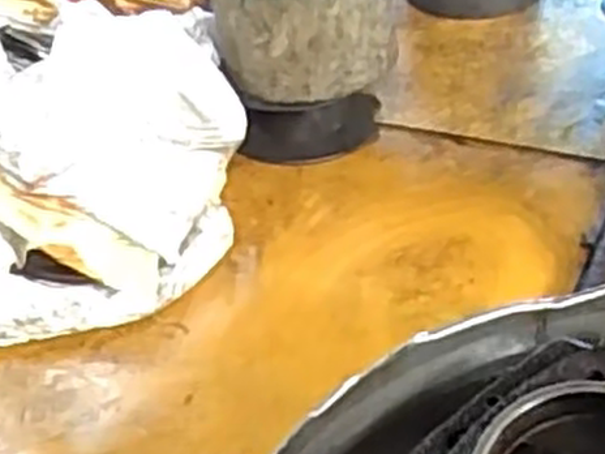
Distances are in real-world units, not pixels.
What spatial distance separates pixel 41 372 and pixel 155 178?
298mm

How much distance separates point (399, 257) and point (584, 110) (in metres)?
0.408

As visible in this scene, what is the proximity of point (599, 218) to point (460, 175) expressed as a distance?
0.228 m

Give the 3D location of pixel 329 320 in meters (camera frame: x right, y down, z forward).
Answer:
(0.034, 0.118, 1.286)

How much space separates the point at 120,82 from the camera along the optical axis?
4.633 ft

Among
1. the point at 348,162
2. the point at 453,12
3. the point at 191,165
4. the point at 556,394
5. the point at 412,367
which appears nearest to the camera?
the point at 556,394

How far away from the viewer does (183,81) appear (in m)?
1.454

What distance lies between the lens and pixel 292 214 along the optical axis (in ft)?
4.793

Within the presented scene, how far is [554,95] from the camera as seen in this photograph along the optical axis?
1591 millimetres

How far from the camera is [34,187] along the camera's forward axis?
1.350 m

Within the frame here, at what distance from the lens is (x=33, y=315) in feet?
4.228

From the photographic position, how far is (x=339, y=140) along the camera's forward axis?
5.425 feet

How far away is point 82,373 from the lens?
1.256 m

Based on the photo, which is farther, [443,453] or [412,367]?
[412,367]

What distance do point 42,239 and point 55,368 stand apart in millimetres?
185

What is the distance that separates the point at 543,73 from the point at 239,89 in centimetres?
51.2

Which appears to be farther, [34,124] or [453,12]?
[453,12]

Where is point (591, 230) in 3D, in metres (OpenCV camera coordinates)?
(0.392, 0.004, 1.358)

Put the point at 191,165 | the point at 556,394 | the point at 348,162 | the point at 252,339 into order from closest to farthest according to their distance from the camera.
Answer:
the point at 556,394
the point at 252,339
the point at 191,165
the point at 348,162

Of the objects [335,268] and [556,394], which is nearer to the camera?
[556,394]

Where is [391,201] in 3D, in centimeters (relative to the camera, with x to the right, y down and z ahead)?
(13.1, -3.7, 146.6)

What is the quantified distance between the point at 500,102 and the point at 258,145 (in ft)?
1.315

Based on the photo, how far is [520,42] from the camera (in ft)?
5.791
